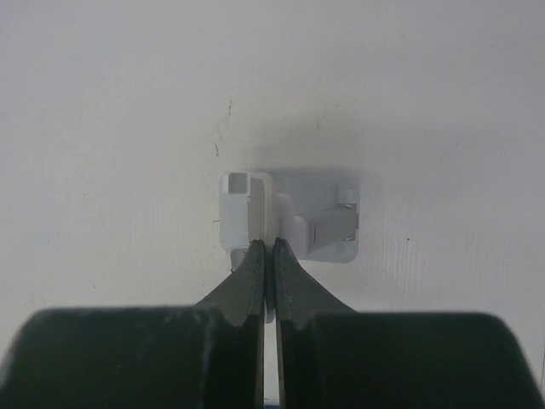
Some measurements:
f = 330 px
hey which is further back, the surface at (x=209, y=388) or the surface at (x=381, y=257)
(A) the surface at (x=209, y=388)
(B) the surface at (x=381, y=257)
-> B
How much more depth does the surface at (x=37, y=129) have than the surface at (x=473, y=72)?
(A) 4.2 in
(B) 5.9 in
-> A
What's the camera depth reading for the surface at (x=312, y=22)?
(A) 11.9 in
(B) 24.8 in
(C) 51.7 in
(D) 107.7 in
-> A
